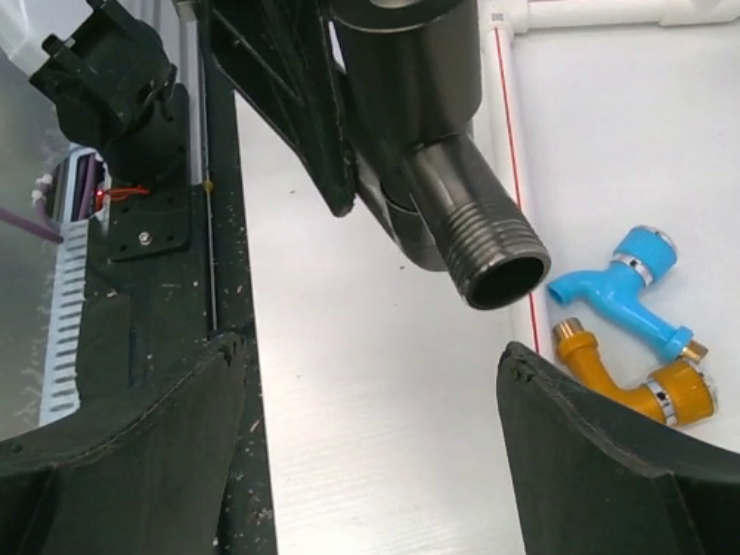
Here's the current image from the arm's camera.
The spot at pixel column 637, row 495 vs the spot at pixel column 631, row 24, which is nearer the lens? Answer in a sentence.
That's the spot at pixel column 637, row 495.
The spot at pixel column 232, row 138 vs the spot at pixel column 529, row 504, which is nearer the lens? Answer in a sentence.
That's the spot at pixel column 529, row 504.
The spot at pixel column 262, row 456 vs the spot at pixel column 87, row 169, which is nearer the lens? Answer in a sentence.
That's the spot at pixel column 262, row 456.
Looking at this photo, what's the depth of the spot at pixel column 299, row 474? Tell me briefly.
38.3 centimeters or so.
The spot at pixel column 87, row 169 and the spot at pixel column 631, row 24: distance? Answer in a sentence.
The distance is about 54.1 centimeters.
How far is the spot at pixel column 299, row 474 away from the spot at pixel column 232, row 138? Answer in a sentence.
I'd say 32.5 centimeters.
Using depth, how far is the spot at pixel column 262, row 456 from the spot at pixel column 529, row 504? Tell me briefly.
Looks like 31.8 centimeters.
